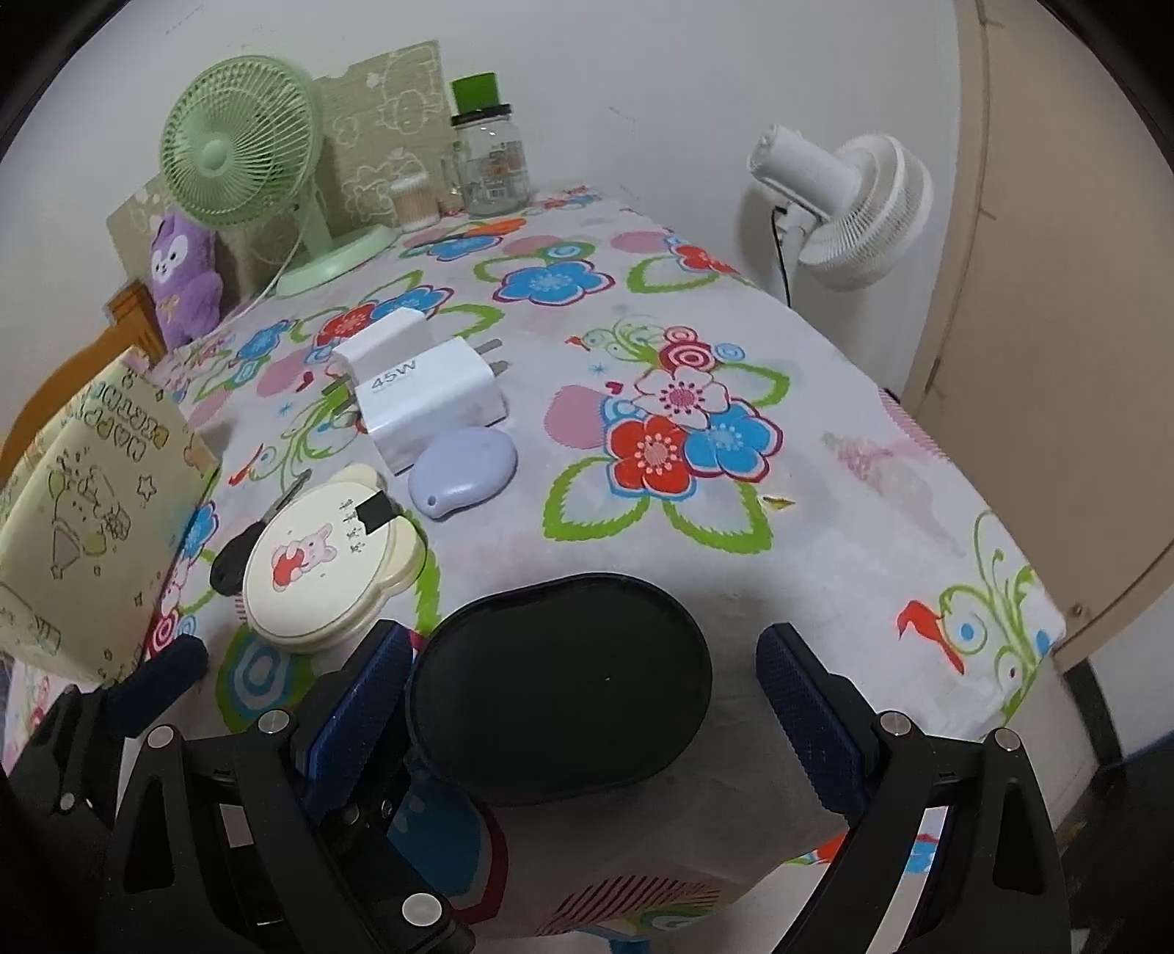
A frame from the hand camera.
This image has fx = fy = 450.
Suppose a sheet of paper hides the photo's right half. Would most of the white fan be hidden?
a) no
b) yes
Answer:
b) yes
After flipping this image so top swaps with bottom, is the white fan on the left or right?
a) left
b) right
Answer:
b) right
